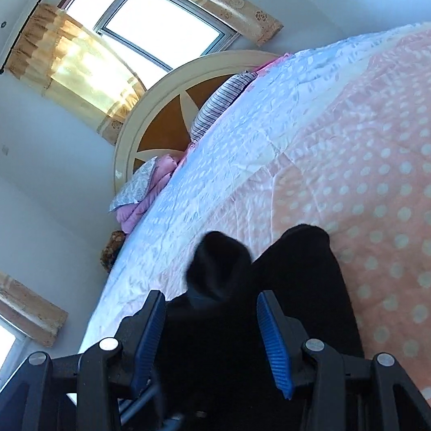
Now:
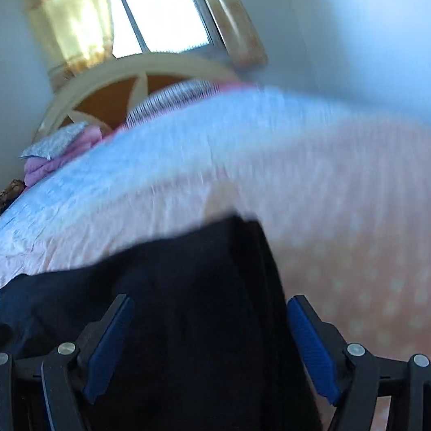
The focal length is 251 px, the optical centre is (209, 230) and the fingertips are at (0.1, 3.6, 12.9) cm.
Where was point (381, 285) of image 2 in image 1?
out of view
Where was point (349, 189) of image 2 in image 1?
[393, 129]
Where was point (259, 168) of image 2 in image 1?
[312, 139]
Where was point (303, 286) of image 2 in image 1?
[367, 255]
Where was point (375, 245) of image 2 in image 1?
[430, 183]
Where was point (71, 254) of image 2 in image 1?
[180, 282]
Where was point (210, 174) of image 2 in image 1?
[274, 163]
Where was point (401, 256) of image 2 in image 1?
out of view
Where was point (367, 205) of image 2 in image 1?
[412, 139]
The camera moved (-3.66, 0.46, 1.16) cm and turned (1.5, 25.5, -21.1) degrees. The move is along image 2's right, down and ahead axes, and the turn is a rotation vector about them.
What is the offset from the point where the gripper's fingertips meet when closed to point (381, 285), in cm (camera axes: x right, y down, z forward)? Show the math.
Match in image 1: out of view, so can't triangulate
Depth by eye ≈ 12.2 cm
Right of the camera ≈ 10.3 cm
Down from the camera ≈ 3.3 cm
From the fingertips = (right, down, depth) - fingertips = (10.3, 3.3, 12.2) - (0.1, 3.6, 12.9) = (10.2, -0.3, -0.7) cm
Would closing now pinch that exact spot? no
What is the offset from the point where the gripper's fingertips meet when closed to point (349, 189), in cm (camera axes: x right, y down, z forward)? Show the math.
Match in image 1: (393, 129)
Lens distortion: too large to triangulate
Depth by eye ≈ 21.2 cm
Right of the camera ≈ 13.5 cm
Down from the camera ≈ -4.0 cm
From the fingertips = (right, down, depth) - fingertips = (13.5, -4.0, 21.2) - (0.1, 3.6, 12.9) = (13.4, -7.6, 8.3) cm
Would closing now pinch that exact spot? no
